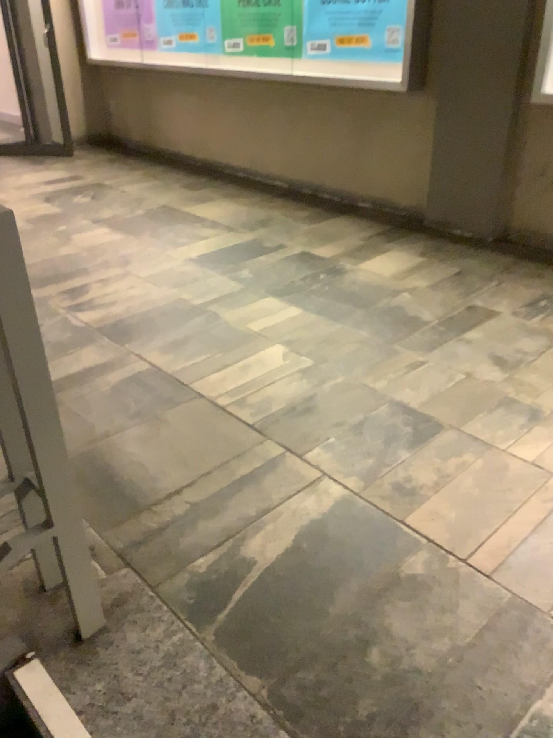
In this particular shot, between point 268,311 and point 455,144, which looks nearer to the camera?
point 268,311

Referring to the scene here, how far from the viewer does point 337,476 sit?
1.74 metres

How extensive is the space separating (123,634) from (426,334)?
164 cm

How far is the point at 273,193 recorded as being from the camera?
4508 mm

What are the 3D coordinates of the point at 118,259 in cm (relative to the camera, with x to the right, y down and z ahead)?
(-84, -54, 329)

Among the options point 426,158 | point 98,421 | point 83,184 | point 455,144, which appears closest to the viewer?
point 98,421

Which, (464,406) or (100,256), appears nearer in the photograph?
(464,406)

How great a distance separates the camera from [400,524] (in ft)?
5.13

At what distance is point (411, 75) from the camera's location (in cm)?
356

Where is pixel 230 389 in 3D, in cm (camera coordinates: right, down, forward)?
(-16, 10, 216)

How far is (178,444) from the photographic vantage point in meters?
1.88

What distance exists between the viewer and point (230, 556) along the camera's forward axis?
149cm

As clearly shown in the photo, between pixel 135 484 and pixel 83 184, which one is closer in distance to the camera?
pixel 135 484

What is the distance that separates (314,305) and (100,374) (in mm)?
978

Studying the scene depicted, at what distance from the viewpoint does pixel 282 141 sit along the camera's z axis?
15.0 ft

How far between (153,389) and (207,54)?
3659 mm

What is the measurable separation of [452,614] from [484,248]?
8.38 feet

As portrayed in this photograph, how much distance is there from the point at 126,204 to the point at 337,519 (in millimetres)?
3247

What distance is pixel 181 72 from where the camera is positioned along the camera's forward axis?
5.00 metres

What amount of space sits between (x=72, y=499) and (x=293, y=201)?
3464 mm

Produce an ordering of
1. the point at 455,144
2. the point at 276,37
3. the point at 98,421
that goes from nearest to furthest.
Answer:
1. the point at 98,421
2. the point at 455,144
3. the point at 276,37

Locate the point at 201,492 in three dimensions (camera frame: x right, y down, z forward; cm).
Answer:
(-20, 36, 169)

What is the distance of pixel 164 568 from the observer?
145 centimetres
